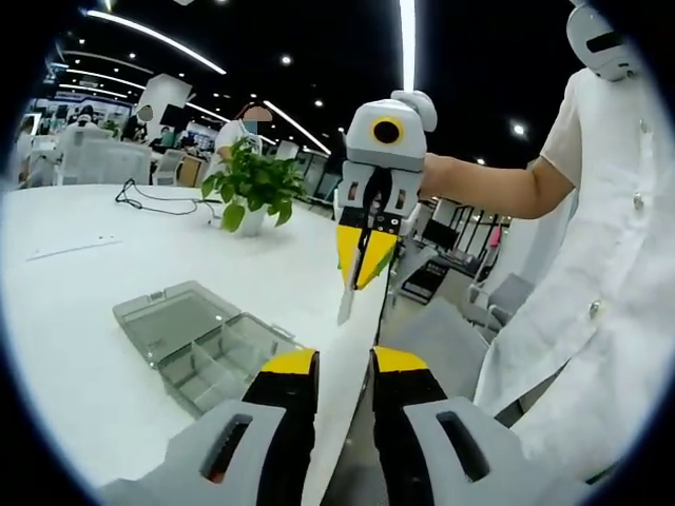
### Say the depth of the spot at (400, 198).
roughly 19 cm

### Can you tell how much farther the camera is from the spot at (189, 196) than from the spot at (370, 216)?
roughly 67 cm

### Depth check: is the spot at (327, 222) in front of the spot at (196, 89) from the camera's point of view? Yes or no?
yes

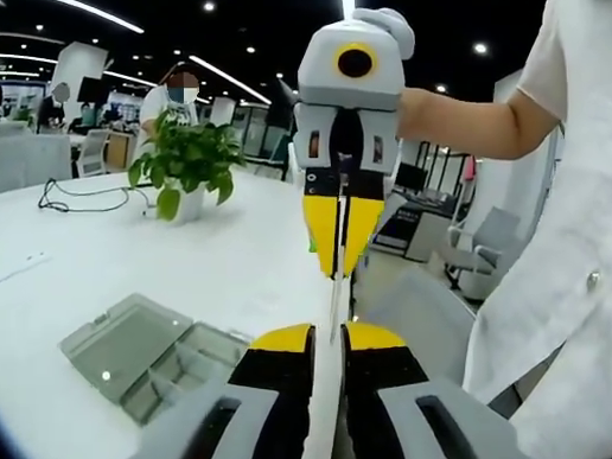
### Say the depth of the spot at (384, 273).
roughly 246 cm

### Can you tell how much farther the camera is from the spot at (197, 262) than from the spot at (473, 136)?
roughly 25 cm

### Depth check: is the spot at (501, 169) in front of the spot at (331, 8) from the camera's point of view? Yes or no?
yes

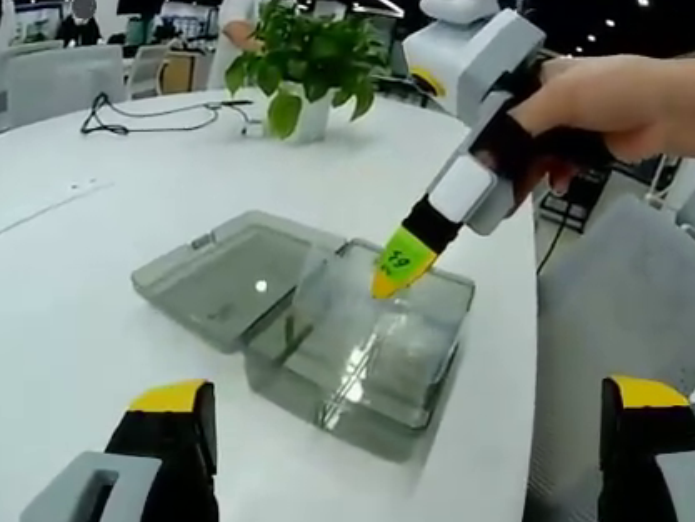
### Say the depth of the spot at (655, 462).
roughly 5 cm

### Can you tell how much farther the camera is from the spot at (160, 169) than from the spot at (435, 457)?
roughly 30 cm

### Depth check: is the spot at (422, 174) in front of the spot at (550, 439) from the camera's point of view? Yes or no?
no

